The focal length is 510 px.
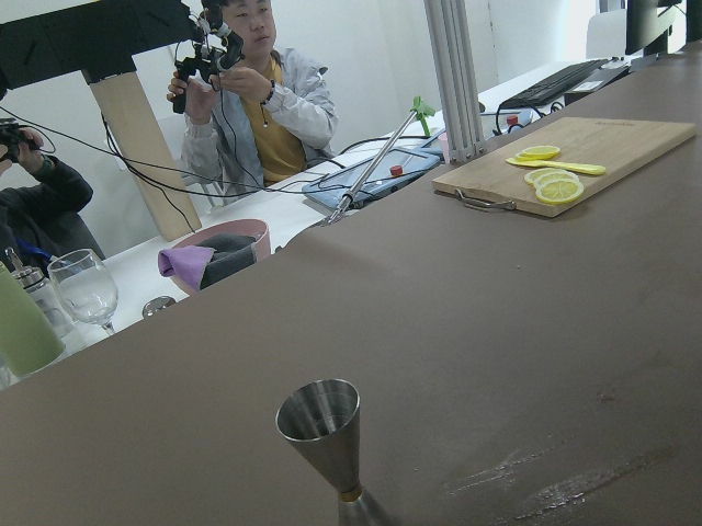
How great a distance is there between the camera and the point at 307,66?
1653 millimetres

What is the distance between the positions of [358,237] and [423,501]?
0.453 metres

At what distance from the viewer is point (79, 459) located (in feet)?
1.531

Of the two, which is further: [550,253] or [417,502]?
[550,253]

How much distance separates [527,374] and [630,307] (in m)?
0.127

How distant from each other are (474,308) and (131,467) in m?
0.351

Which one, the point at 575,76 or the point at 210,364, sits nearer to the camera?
the point at 210,364

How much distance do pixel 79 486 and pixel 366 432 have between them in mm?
254

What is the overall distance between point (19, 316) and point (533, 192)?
69.3cm

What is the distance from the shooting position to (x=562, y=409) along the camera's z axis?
1.241ft

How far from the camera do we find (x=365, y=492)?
35.7cm

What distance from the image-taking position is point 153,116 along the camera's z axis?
3.907ft

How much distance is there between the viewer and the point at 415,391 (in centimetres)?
43.4

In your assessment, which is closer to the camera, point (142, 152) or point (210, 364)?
point (210, 364)

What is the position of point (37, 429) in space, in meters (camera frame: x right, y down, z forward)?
(-0.324, 0.169, 0.525)

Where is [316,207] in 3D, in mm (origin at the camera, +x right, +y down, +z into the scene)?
(-85, -141, 1226)

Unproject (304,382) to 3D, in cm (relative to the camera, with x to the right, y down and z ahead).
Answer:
(-4.5, 11.1, 48.1)

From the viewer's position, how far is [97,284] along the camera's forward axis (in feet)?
2.348

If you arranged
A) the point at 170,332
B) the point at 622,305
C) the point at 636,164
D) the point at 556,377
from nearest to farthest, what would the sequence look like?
the point at 556,377 → the point at 622,305 → the point at 170,332 → the point at 636,164

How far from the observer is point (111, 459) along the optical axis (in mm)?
455

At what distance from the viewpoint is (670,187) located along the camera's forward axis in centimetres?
63.9

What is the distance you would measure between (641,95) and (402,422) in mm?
921

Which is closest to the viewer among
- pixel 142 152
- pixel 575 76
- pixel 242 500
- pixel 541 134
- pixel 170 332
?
pixel 242 500
